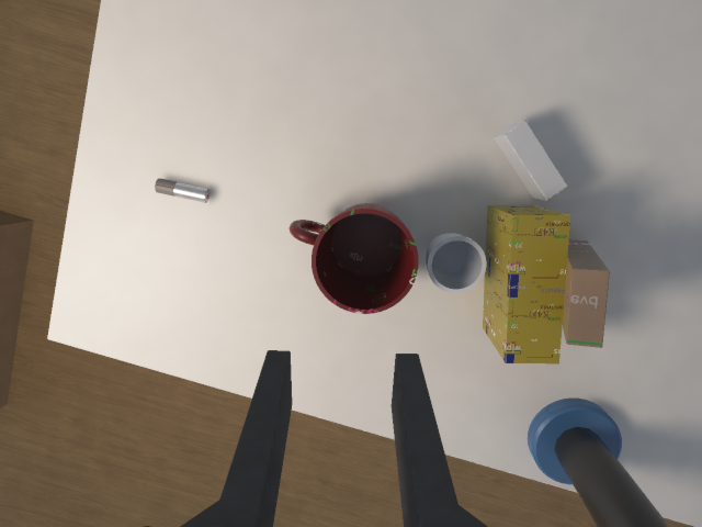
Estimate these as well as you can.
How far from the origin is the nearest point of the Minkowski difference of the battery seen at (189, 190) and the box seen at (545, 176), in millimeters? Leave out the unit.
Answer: 277
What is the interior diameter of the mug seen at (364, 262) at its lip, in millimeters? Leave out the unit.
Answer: 77
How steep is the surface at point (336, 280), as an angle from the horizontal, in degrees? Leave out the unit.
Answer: 88
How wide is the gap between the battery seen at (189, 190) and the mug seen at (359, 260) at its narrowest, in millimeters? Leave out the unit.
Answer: 98
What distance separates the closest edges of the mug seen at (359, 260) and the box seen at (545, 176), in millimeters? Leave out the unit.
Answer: 114
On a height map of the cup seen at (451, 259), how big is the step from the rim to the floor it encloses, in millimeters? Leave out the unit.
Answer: 46
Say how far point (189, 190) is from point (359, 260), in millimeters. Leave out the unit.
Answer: 178
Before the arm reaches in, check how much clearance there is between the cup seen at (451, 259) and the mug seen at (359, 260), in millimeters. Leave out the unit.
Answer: 15
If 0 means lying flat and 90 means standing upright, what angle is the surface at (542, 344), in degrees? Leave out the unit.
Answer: 0
